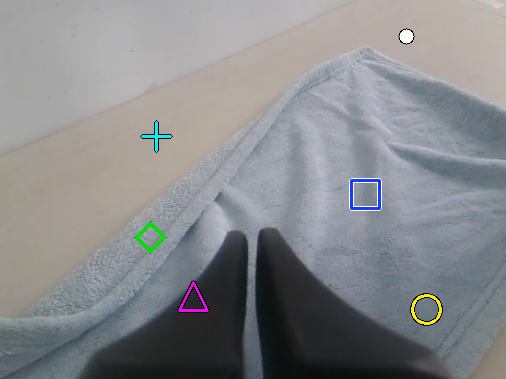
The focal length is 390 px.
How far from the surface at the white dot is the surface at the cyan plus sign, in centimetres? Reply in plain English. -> I get 43.9 cm.
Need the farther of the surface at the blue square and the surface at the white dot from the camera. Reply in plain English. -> The surface at the white dot is the more distant one.
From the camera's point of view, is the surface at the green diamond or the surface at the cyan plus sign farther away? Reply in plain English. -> Farther: the surface at the cyan plus sign
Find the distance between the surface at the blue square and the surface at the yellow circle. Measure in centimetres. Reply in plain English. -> Somewhere around 11.8 cm.
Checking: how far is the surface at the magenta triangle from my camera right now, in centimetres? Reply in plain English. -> Roughly 7.7 cm from the viewpoint.
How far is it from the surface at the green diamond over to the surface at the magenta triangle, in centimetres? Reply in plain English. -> roughly 27.7 cm
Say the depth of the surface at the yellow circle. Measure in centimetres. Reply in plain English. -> Looks like 29.5 cm.
